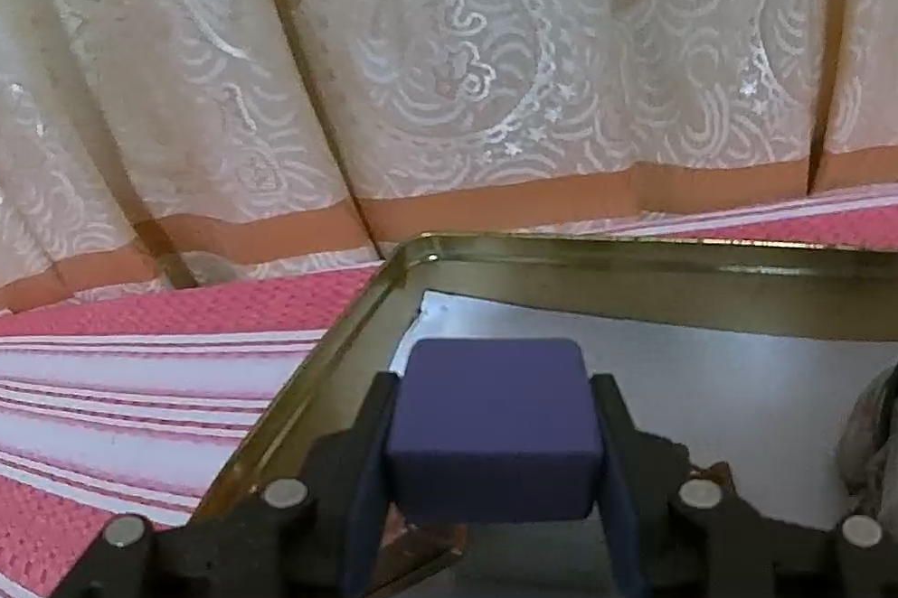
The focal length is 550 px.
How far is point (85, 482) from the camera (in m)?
0.192
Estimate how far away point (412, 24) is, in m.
0.248
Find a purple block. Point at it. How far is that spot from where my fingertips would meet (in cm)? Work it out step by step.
Where the fingertips would meet: pixel (492, 394), depth: about 13.1 cm
Purple block: pixel (496, 425), depth: about 9.8 cm
Forward = object depth - fingertip depth = 9.8 - 13.1 = -3.3 cm
Right of the fingertips: about 0.1 cm
Down from the fingertips: about -0.2 cm
Straight-line distance = sqrt(forward^2 + right^2 + down^2) = sqrt((-3.3)^2 + 0.1^2 + (-0.2)^2) = 3.3 cm
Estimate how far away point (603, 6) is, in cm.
24.3
